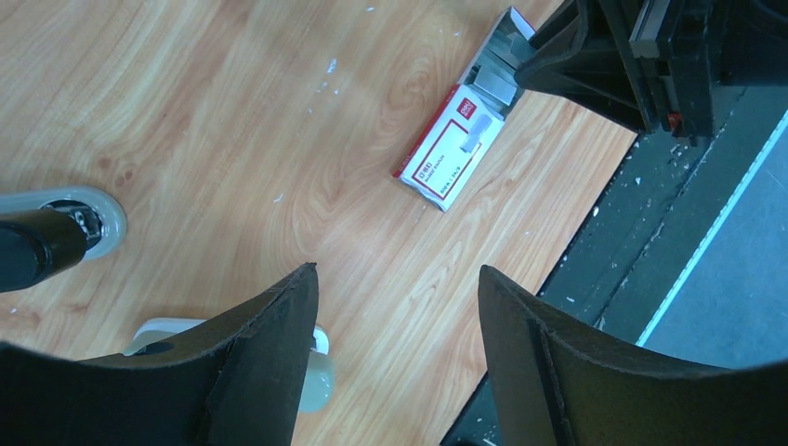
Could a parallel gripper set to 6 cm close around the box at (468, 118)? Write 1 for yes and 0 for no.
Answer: 1
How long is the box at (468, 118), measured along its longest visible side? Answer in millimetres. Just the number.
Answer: 121
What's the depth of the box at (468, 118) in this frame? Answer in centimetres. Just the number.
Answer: 24.1
